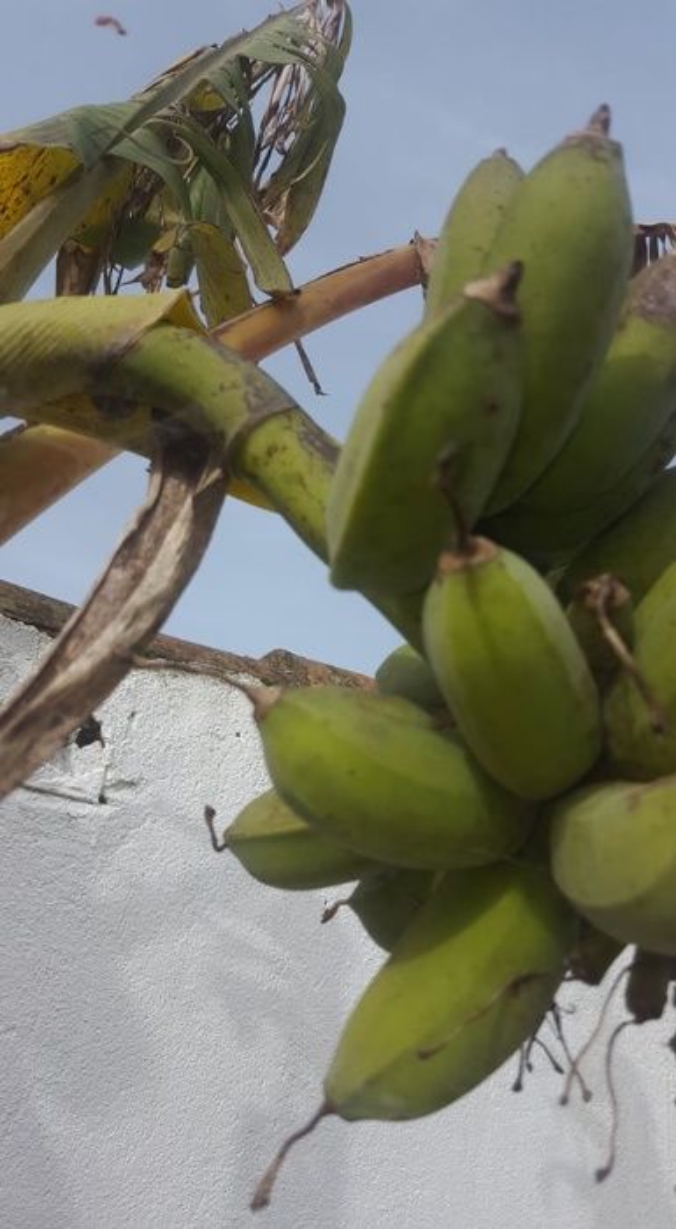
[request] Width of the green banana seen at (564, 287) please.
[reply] That'd be about 4.3 centimetres.
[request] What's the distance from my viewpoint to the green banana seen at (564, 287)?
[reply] Close to 62.6 centimetres.
